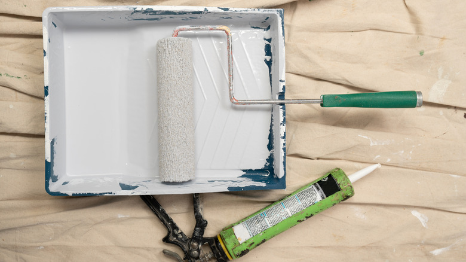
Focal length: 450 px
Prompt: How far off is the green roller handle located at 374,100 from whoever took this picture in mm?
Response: around 676 mm

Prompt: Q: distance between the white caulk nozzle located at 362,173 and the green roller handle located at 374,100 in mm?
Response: around 130 mm

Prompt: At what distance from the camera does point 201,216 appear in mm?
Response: around 735 mm

